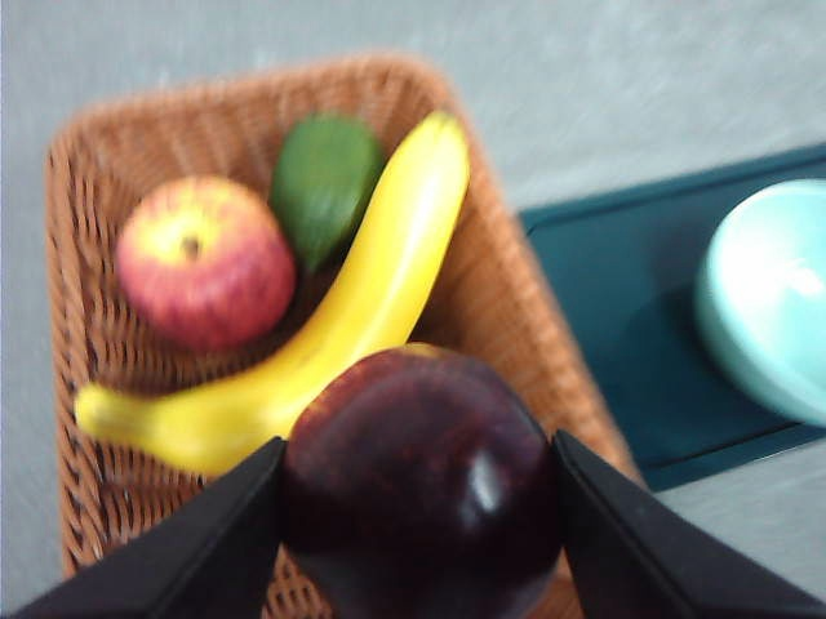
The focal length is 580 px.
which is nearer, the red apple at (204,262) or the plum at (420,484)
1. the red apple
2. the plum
2
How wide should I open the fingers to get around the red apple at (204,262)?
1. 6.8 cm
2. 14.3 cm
1
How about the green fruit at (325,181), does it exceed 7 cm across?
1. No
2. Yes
1
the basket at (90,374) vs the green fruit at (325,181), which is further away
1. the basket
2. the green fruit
2
